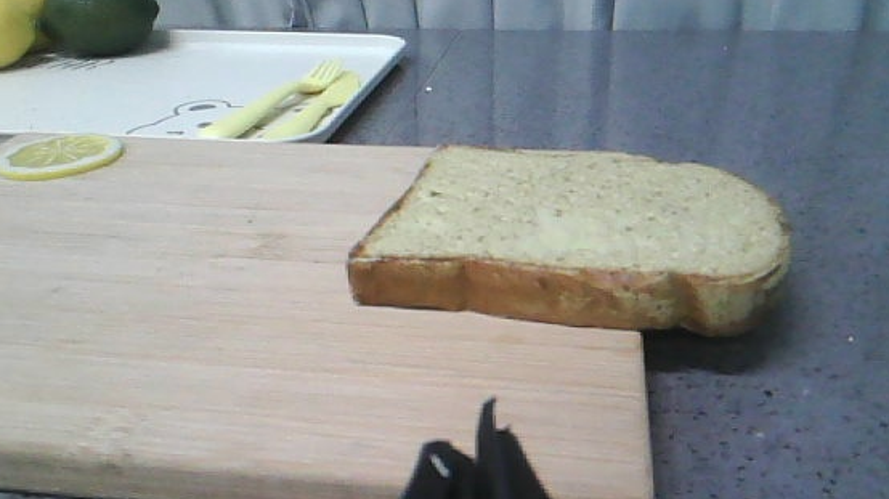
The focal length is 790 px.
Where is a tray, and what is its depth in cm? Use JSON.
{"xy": [190, 76], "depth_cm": 58.7}
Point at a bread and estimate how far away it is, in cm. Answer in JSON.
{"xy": [560, 236], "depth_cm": 27.4}
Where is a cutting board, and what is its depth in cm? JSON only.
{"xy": [161, 339], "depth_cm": 25.3}
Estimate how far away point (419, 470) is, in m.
0.101
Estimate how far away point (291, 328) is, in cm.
25.7
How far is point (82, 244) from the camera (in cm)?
31.2
